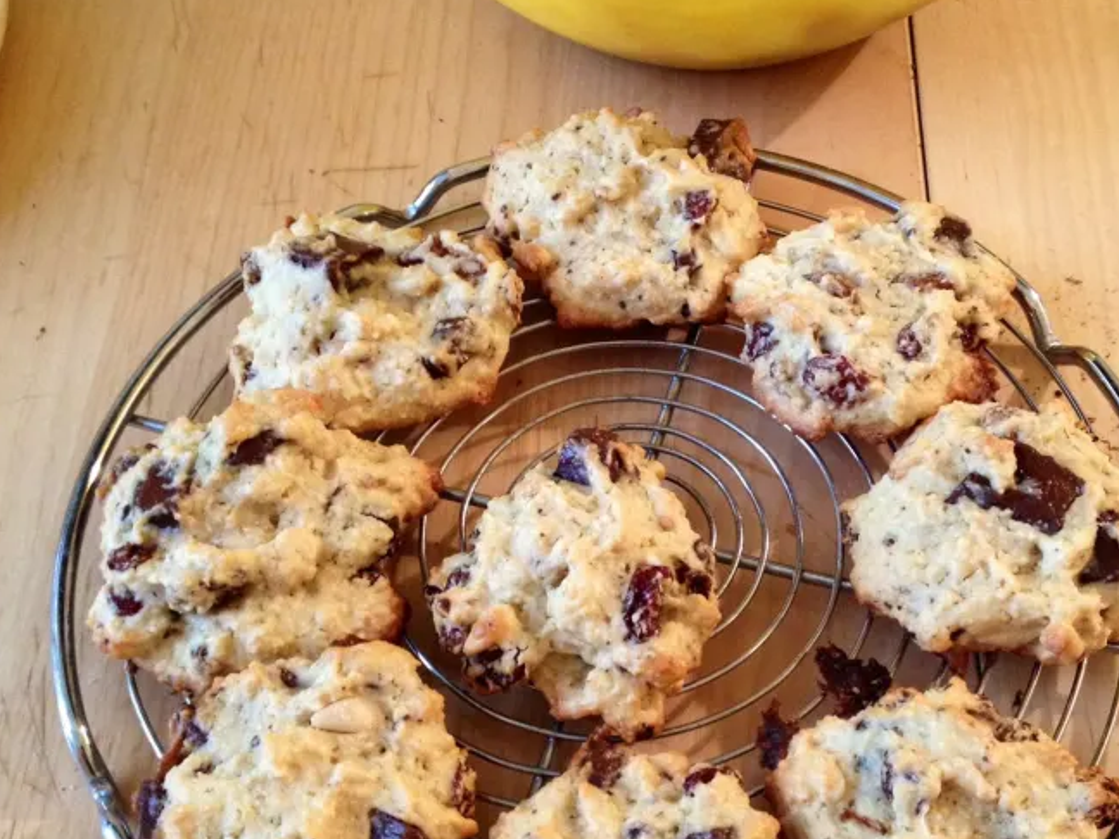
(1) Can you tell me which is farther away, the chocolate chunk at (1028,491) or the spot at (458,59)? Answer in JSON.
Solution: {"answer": "spot at (458,59)"}
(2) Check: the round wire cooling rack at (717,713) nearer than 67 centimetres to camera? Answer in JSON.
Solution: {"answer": true}
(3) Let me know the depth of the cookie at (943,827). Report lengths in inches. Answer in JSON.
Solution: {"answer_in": 16.9}
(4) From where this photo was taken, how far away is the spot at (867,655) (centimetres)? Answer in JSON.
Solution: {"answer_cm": 48.2}
